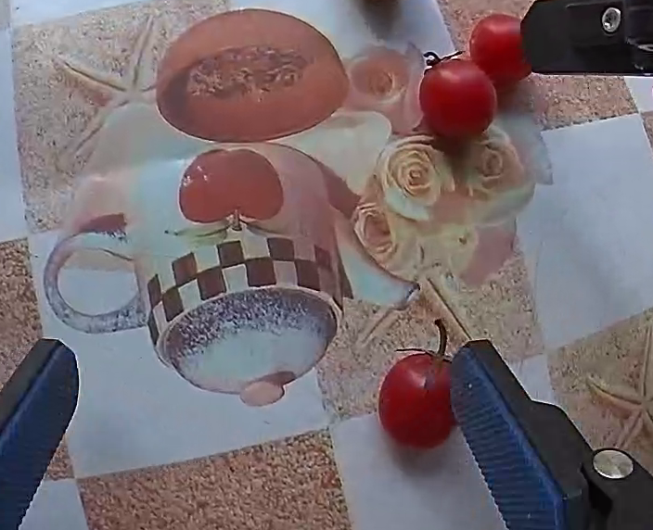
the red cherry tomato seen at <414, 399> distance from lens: 0.131 m
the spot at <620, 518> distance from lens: 0.067 m
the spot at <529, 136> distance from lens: 0.165 m
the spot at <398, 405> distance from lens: 0.132 m
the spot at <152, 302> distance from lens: 0.138 m
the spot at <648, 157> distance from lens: 0.174 m
